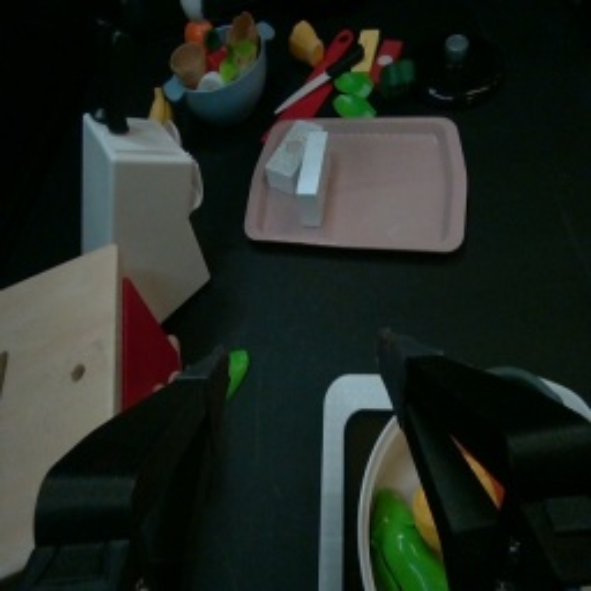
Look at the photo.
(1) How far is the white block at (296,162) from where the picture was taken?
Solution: around 41.3 centimeters
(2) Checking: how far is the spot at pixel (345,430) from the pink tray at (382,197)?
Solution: around 20.1 centimeters
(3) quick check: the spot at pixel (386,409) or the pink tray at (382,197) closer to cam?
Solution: the spot at pixel (386,409)
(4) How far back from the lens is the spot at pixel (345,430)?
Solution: around 29.8 centimeters
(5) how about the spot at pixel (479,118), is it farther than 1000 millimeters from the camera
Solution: no
